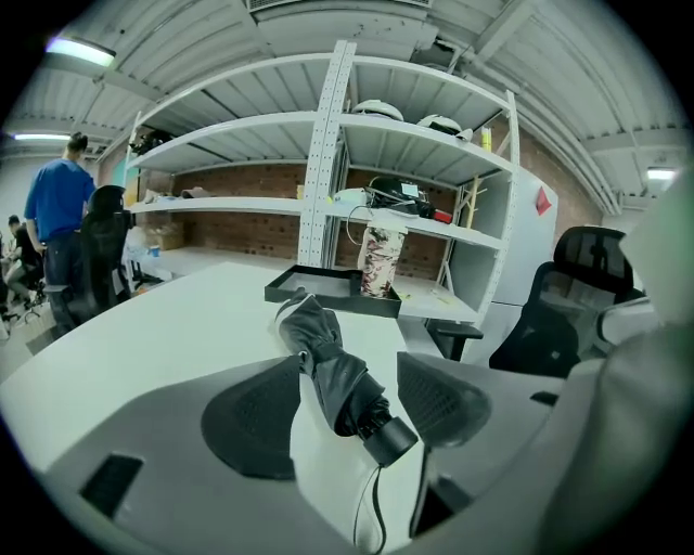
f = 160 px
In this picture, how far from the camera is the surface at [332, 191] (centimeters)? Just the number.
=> 116.5
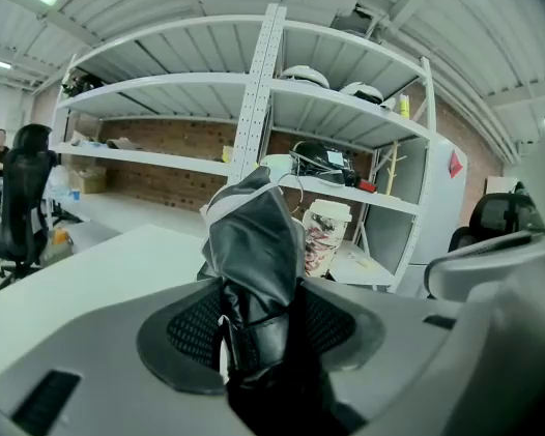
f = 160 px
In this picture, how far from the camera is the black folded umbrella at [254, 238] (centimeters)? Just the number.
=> 9.8
